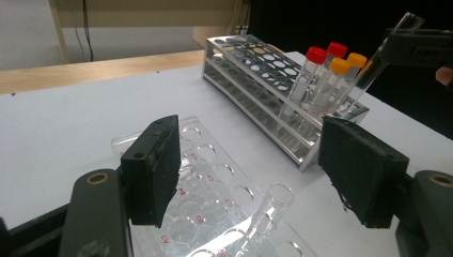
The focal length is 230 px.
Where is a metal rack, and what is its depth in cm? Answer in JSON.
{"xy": [247, 67], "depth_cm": 32.3}
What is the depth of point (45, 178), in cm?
22.2
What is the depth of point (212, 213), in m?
0.155
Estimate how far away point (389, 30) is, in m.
0.193
